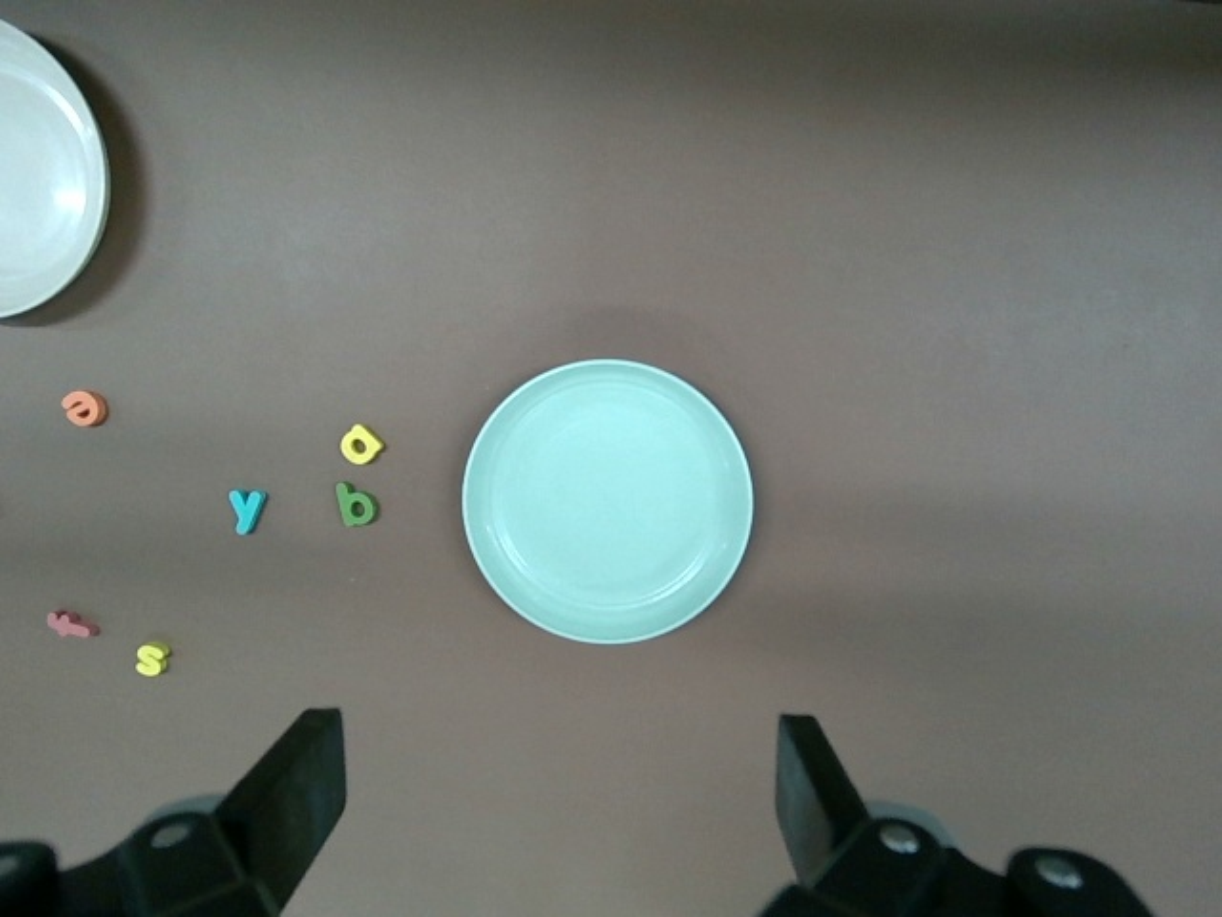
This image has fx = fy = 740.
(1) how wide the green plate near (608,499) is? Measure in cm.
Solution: 20.0
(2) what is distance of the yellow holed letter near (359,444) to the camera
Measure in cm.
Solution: 53.5
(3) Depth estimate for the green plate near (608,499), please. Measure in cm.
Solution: 52.6
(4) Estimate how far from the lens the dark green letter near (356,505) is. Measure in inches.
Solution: 21.3
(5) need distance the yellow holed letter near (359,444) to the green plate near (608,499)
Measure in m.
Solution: 0.185
